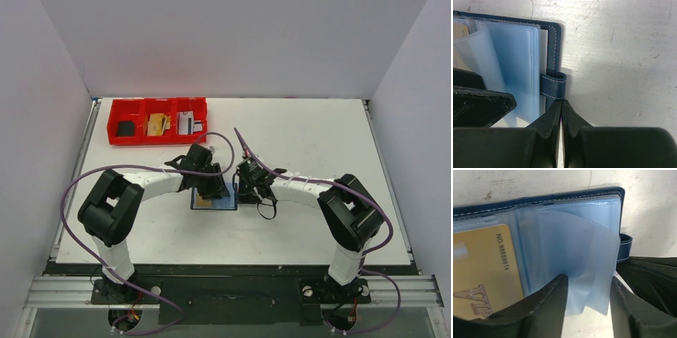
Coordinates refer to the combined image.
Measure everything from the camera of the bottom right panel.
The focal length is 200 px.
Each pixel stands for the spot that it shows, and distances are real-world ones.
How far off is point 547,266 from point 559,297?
2.8cm

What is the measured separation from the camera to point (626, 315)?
0.235ft

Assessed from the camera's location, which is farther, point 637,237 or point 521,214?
point 637,237

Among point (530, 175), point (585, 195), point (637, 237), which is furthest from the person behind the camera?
point (637, 237)

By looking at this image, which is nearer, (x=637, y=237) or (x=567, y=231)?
(x=567, y=231)

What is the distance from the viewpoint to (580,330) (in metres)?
0.214

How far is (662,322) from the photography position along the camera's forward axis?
6.2 cm

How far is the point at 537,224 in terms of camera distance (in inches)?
4.82

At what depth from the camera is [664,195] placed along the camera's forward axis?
17.6 cm

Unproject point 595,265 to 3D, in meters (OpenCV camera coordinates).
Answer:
(0.023, 0.008, 0.142)

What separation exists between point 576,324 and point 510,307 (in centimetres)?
13.1

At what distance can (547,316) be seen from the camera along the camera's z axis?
0.297ft

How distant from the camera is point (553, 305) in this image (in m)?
0.101

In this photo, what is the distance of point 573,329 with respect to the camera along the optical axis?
8.12 inches

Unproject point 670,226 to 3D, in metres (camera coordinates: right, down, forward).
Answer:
(0.118, -0.031, 0.204)

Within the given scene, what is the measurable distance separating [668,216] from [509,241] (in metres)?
0.163

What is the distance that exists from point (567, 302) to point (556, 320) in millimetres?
56
